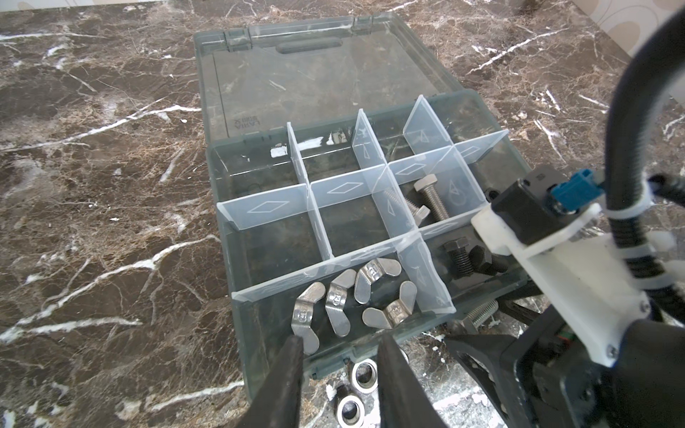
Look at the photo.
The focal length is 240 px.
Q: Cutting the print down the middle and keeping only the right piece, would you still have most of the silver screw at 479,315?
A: yes
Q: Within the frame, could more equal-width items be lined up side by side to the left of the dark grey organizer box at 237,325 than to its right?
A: no
